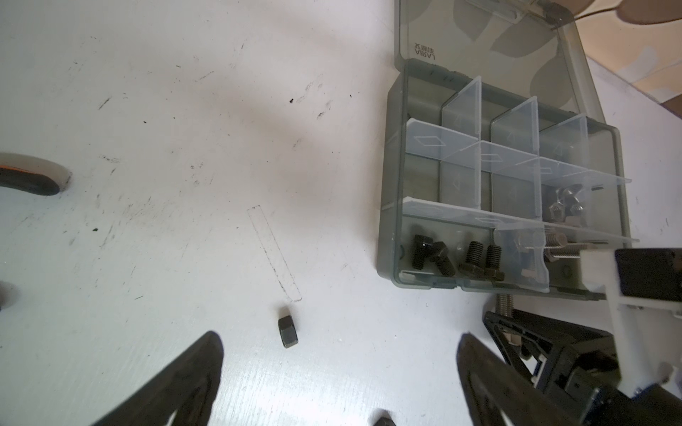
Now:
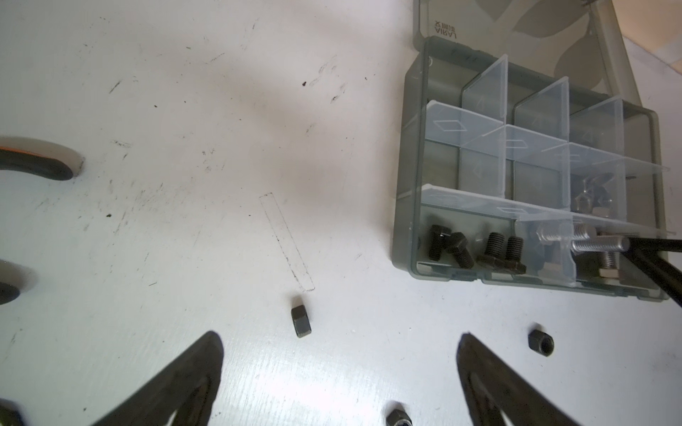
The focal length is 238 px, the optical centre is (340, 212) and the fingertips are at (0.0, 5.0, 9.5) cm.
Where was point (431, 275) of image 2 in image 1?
[414, 283]
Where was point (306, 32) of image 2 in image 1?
[293, 51]
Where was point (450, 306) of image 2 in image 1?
[433, 313]
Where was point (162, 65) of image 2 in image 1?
[152, 82]
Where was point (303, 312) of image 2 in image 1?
[290, 323]
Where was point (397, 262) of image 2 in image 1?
[382, 271]
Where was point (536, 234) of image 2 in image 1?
[514, 242]
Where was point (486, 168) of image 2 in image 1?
[464, 180]
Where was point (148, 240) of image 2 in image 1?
[135, 253]
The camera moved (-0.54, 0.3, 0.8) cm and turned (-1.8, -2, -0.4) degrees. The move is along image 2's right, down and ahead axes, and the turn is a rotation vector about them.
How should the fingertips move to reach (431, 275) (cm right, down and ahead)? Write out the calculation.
Same point in image 1: (414, 283)
Lens distortion: small
Without the rotation = (414, 283) rotated by (1.8, 2, 0.4) degrees = (422, 276)
Disparity in x = 422 − 431 = -9 px, too small to triangulate
Depth ≈ 18.6 cm
Right of the camera ≈ 7.1 cm
Down from the camera ≈ 4.6 cm
Offset = (right, down, depth) − fingertips = (7.1, 4.6, 18.6) − (0.0, 5.0, 9.5) = (7.1, -0.4, 9.1) cm
Would closing now pinch that exact spot? no
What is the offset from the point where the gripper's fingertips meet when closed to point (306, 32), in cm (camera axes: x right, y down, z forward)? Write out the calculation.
Same point in image 1: (293, 51)
Lens distortion: small
Without the rotation = (293, 51) rotated by (1.8, 2, 0.4) degrees = (302, 41)
Disparity in y = 41 − 32 = 9 px, too small to triangulate
Depth ≈ 23.7 cm
Right of the camera ≈ -3.4 cm
Down from the camera ≈ -16.8 cm
Offset = (right, down, depth) − fingertips = (-3.4, -16.8, 23.7) − (0.0, 5.0, 9.5) = (-3.4, -21.8, 14.2) cm
Would closing now pinch that exact spot? no
